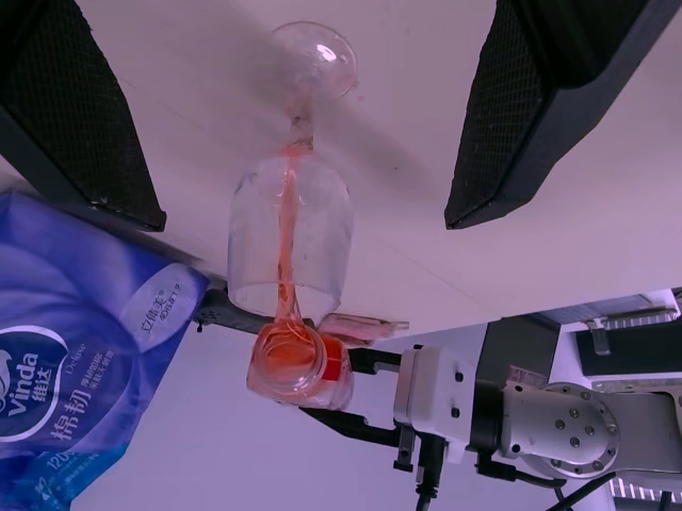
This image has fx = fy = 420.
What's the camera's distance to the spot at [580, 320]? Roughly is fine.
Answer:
The spot at [580, 320] sits about 1100 mm away.
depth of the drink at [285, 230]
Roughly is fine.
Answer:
About 223 mm.
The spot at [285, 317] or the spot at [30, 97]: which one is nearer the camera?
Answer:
Closer: the spot at [30, 97]
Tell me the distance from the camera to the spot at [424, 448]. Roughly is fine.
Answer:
Estimated at 256 mm.
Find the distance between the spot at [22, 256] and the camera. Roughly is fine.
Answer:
That's 432 mm.
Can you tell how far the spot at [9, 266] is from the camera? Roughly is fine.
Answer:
The spot at [9, 266] sits about 427 mm away.
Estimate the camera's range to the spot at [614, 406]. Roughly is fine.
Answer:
About 268 mm from the camera.
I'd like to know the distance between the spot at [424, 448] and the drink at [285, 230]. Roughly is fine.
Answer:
About 158 mm, straight-line.
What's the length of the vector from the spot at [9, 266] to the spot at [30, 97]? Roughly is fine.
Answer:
Somewhere around 475 mm.
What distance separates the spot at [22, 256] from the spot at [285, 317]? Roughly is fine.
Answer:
It's about 358 mm.
